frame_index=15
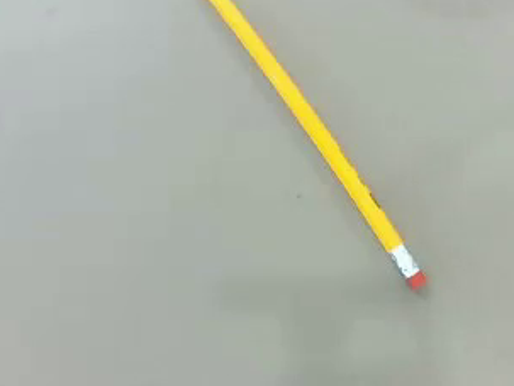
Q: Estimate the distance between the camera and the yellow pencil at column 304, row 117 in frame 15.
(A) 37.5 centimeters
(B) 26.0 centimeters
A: (B)
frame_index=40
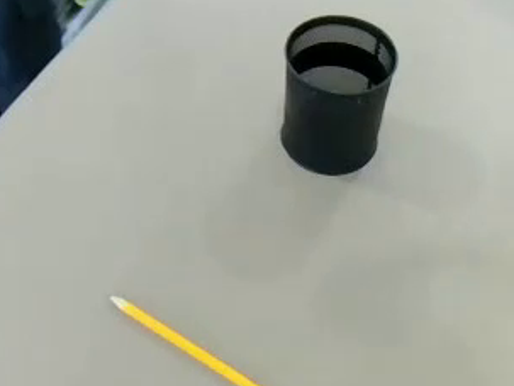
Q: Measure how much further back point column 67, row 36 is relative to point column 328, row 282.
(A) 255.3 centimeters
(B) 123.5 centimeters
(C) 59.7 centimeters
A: (B)
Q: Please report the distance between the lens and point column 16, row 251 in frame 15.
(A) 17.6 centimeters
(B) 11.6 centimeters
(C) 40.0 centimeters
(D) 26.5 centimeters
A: (D)
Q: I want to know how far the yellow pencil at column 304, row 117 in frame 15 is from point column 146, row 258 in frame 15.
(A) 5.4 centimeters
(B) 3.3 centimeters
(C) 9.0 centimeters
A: (C)
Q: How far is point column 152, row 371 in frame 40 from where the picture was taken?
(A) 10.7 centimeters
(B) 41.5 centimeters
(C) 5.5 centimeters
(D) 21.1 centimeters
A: (B)
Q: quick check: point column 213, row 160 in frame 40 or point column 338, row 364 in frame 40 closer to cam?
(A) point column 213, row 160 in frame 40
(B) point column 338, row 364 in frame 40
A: (B)
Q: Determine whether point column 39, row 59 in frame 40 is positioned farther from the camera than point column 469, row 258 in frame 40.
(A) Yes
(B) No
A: (A)
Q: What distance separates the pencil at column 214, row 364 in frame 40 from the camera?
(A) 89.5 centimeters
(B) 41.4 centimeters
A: (B)
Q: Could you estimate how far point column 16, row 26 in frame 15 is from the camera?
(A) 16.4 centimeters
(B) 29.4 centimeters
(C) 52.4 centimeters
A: (B)
